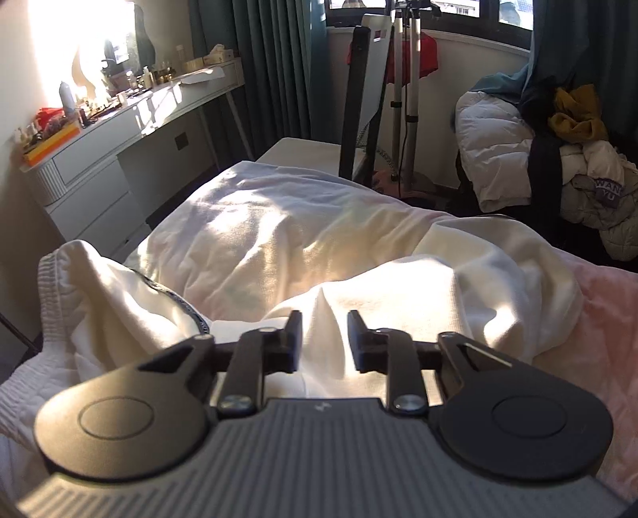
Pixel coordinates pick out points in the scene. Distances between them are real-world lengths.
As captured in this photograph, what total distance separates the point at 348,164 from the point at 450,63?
2.632ft

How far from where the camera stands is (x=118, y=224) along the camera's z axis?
105.3 centimetres

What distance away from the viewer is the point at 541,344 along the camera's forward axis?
0.259 metres

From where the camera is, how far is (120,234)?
42.29 inches

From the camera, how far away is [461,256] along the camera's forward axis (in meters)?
0.291

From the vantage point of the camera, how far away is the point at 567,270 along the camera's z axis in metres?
0.283

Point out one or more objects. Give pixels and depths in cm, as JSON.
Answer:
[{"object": "white dressing table", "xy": [120, 140], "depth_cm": 94.0}, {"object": "tripod", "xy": [407, 100], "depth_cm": 103.8}, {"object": "white blanket", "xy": [279, 223], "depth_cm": 41.9}]

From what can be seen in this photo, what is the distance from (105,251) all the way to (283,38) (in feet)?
4.347

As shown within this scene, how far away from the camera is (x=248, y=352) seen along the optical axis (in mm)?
76

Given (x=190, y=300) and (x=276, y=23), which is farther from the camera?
(x=276, y=23)

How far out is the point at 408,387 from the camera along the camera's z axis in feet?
0.198

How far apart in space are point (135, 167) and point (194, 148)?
477 mm

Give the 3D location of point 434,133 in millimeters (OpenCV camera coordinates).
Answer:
(538, -536, 1300)

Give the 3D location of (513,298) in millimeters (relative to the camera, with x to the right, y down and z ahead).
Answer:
(152, 44, 199)

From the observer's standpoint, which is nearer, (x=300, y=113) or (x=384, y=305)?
(x=384, y=305)

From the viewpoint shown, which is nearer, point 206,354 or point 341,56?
point 206,354

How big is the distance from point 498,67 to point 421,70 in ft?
1.176

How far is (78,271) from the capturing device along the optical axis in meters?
0.272
